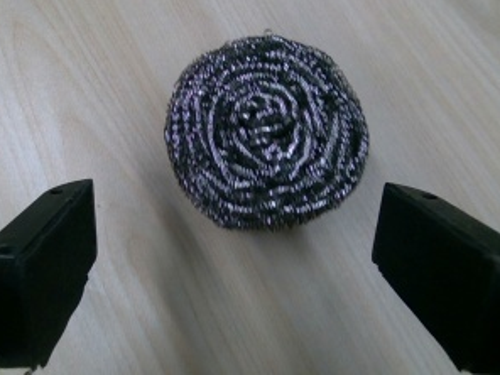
Before I do anything, I need to know how wide the scourer at column 269, row 151 is. Round it. Tell me briefly.
Something like 0.05 m.

